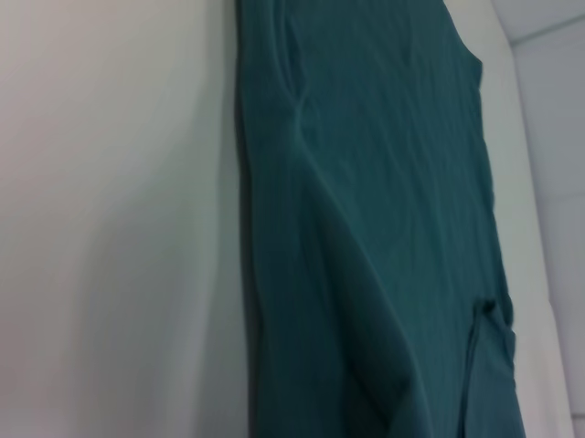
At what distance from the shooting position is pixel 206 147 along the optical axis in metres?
0.247

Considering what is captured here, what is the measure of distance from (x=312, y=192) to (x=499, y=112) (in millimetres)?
709

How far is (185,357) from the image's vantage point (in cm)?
20.8

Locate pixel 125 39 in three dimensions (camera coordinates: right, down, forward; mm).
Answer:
(-63, -72, 220)

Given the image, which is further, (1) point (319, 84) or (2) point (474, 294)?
(2) point (474, 294)

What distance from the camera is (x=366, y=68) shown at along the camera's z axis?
43.4cm

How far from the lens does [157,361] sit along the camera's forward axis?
197 mm

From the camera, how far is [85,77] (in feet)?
0.652

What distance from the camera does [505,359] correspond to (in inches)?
21.59

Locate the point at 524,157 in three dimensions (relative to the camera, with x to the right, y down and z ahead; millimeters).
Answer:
(425, -117, 1005)

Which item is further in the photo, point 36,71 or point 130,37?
point 130,37

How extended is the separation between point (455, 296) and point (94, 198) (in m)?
0.372

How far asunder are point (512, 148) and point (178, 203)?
2.689 feet

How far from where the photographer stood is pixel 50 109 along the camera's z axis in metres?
0.183

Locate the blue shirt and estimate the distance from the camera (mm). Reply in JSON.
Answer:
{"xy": [366, 182], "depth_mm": 380}

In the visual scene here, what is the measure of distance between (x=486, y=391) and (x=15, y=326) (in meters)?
0.438

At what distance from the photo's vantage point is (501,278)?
613 millimetres
